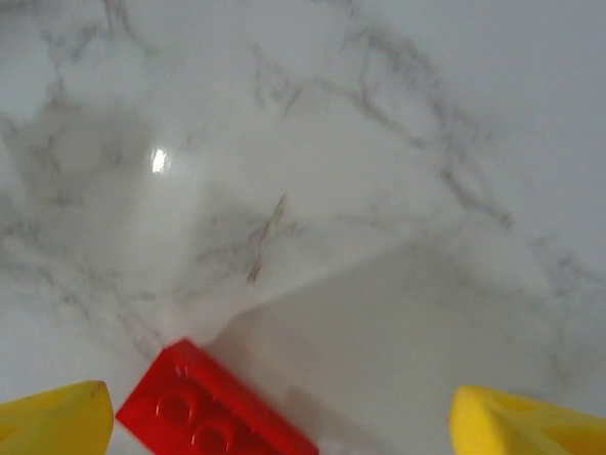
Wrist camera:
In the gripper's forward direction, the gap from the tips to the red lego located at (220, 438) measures three centimetres.
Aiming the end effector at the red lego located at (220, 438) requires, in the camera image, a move down.
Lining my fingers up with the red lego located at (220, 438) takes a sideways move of two centimetres to the left.
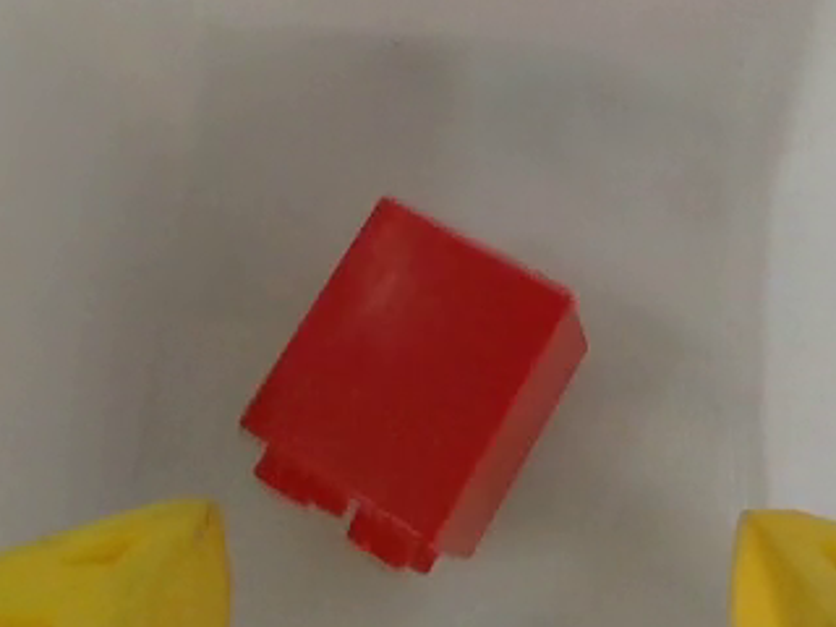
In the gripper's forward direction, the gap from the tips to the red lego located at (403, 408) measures four centimetres.
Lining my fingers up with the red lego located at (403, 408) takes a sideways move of one centimetre to the left.
